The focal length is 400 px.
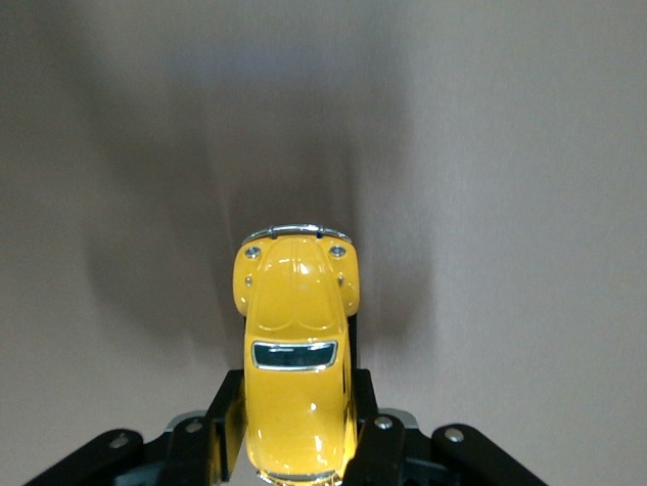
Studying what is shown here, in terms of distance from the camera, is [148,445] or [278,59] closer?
[148,445]

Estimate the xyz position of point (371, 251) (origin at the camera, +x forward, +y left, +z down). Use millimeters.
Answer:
(158, -19, 3)

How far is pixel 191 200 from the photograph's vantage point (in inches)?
6.13

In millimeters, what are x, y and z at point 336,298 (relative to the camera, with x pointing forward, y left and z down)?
(131, -4, 18)

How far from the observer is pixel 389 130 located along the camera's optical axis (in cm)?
14.9

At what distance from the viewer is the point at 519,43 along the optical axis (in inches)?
5.61

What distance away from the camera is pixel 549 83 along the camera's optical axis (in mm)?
145

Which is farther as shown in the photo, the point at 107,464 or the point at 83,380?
the point at 83,380

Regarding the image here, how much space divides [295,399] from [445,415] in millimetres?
80

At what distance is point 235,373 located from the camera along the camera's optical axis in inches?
6.10

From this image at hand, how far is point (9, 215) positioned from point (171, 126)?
7.6 cm

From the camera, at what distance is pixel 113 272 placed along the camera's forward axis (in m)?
0.162

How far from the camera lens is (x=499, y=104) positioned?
5.77 inches

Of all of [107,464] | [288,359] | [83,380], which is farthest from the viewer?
[83,380]

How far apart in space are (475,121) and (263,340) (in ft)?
0.363

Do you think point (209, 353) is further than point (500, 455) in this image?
Yes

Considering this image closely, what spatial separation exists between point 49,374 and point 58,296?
3.7cm

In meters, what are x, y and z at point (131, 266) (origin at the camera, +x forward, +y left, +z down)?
(0.161, 0.078, 0.010)

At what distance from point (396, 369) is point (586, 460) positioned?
0.317ft

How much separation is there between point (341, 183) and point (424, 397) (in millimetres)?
98

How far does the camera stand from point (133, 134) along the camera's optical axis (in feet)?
0.497

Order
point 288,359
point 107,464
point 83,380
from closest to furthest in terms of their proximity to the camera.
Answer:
1. point 107,464
2. point 288,359
3. point 83,380

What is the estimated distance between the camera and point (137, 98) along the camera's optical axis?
0.488 feet
